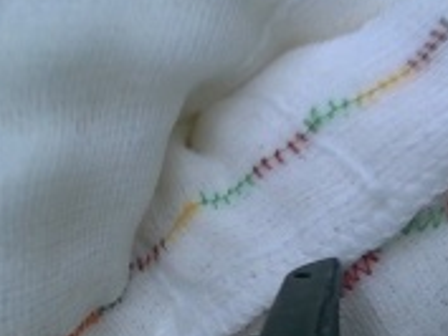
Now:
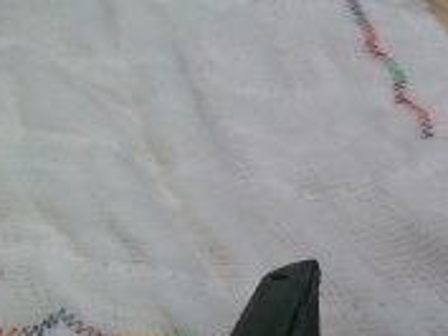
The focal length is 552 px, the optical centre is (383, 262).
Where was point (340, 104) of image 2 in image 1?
hidden
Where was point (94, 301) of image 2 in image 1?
out of view
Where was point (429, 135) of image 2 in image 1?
out of view
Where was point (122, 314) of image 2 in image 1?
out of view
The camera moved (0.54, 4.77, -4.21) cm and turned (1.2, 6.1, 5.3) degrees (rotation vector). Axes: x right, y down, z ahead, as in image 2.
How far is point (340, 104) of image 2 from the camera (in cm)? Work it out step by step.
In image 1: hidden, so can't triangulate
Estimated depth: about 18.5 cm
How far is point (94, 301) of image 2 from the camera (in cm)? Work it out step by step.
In image 1: out of view, so can't triangulate
Estimated depth: about 14.3 cm
